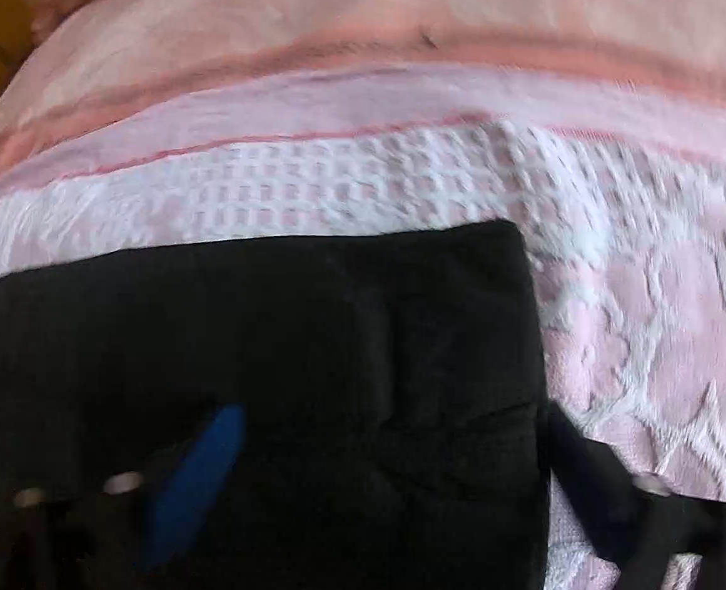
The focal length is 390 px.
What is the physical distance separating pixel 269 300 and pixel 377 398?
0.049m

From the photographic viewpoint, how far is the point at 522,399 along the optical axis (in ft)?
0.333

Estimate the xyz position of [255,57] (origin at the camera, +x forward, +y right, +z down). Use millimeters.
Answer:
(209, -72, -154)

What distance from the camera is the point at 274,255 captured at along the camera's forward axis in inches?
5.33

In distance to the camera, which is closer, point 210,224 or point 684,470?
point 684,470

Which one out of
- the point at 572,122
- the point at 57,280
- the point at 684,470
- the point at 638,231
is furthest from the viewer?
the point at 57,280

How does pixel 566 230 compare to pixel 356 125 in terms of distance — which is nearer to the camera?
pixel 566 230

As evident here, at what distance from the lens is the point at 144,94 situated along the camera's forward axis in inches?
9.04

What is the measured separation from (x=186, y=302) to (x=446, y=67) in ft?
0.526

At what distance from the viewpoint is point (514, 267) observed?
118mm

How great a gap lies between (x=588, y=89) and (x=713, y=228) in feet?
0.289

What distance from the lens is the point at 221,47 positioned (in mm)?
230

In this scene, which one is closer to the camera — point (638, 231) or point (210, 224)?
point (638, 231)

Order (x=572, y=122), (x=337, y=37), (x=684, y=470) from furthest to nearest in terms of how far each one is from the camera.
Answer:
(x=337, y=37) > (x=572, y=122) > (x=684, y=470)

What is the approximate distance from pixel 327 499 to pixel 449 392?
0.158 feet

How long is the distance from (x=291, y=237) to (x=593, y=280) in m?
0.109

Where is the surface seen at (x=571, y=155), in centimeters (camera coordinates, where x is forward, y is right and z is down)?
(12.9, 8.1, -5.6)

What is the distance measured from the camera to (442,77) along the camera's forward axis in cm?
16.1

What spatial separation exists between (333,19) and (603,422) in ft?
0.880

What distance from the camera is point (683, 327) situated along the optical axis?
3.96 inches

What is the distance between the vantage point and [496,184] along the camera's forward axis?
131mm

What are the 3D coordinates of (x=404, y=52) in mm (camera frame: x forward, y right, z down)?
(178, 20, -132)

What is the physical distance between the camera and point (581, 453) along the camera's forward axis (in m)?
0.077
